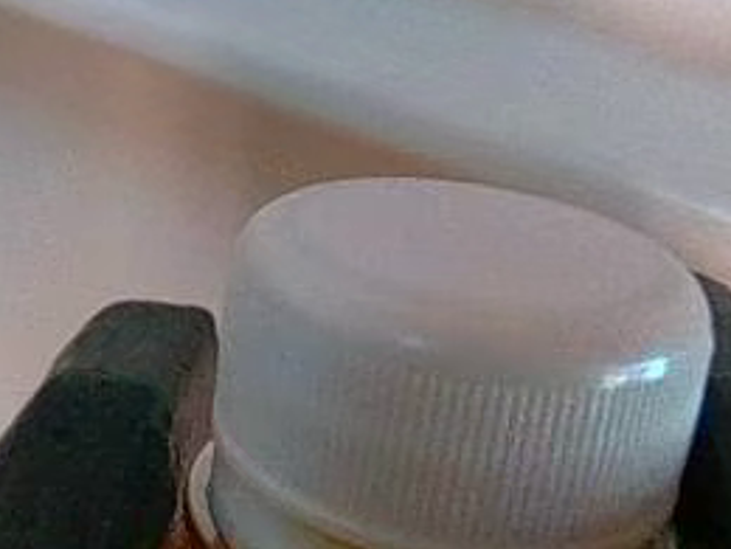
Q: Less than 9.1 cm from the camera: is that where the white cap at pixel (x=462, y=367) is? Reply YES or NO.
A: YES
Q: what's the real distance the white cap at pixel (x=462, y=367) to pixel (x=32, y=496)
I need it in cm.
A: 2.6 cm
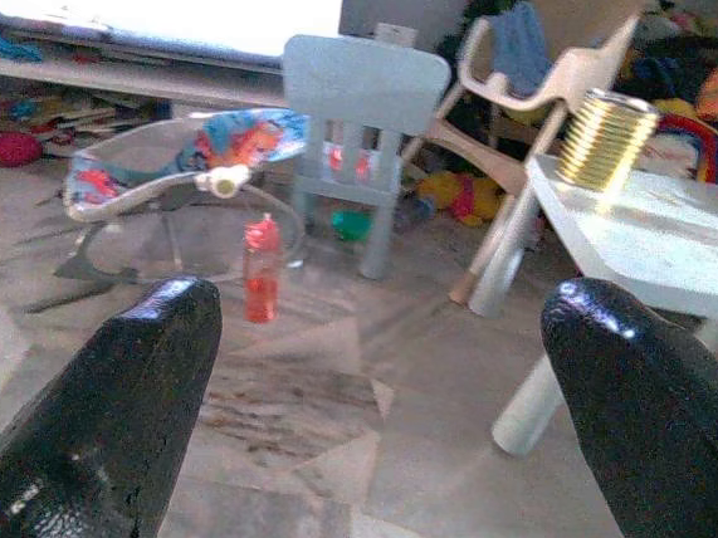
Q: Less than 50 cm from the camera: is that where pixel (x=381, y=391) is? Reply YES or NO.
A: NO
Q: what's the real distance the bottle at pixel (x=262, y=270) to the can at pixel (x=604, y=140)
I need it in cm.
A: 76.6 cm
